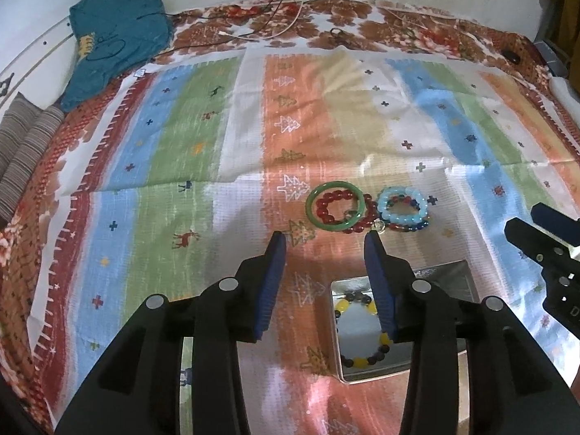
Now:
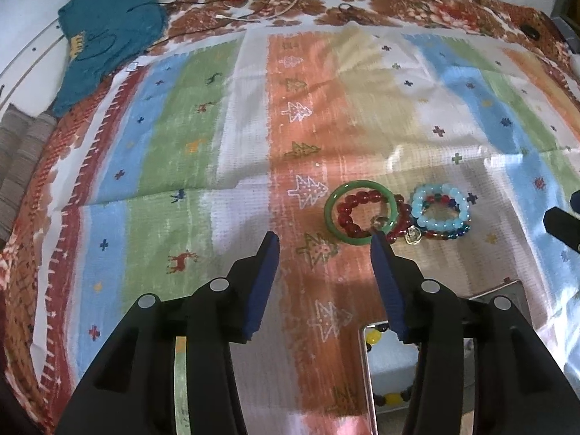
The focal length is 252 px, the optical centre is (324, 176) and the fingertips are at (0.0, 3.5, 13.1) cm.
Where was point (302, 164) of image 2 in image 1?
[289, 166]
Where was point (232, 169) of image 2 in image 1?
[231, 168]
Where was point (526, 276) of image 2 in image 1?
[480, 265]
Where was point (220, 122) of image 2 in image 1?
[222, 129]
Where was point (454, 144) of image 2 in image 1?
[419, 156]
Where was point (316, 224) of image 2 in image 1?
[299, 214]
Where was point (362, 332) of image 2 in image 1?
[333, 302]
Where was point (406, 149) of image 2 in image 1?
[376, 158]
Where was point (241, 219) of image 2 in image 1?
[237, 208]
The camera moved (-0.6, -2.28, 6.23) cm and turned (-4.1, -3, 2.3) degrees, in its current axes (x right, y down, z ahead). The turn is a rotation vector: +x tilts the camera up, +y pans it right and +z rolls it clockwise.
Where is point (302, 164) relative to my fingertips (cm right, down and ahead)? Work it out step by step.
Match in image 1: (289, 166)
Lens distortion: small
Without the rotation = (289, 166) rotated by (4.1, 3, -2.3) degrees = (301, 149)
Parallax in y = 149 − 164 = -15 px
Pixels from centre = 149 − 176 = -27 px
Depth = (focal length × move down − pixels from centre × move ahead) / parallax = (252 × (-2.28) − (-27) × 6.23) / (-15) = (-574.56 − (-168.21)) / (-15) = -406.35 / (-15) = 27.1 cm
Right of the camera = (x − centre x) × depth / focal length = (302 − 324) × 27.1 / 252 = -2.4 cm
Down from the camera = (y − centre y) × depth / focal length = (164 − 176) × 27.1 / 252 = -1.3 cm
From the fingertips = (right, down, depth) − fingertips = (-2.4, -1.3, 27.1) − (0.0, 3.5, 13.1) = (-2.4, -4.8, 14.0) cm
Would the fingertips close on that exact spot? no
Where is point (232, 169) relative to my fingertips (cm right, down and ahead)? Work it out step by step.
Match in image 1: (231, 168)
Lens distortion: small
Without the rotation = (231, 168) rotated by (4.1, 3, -2.3) degrees = (245, 154)
Parallax in y = 154 − 169 = -15 px
Pixels from centre = 154 − 176 = -22 px
Depth = (focal length × move down − pixels from centre × move ahead) / parallax = (252 × (-2.28) − (-22) × 6.23) / (-15) = (-574.56 − (-137.06)) / (-15) = -437.5 / (-15) = 29.2 cm
Right of the camera ≈ -11.2 cm
Down from the camera ≈ -0.9 cm
From the fingertips = (right, down, depth) − fingertips = (-11.2, -0.9, 29.2) − (0.0, 3.5, 13.1) = (-11.2, -4.4, 16.1) cm
Would the fingertips close on that exact spot? no
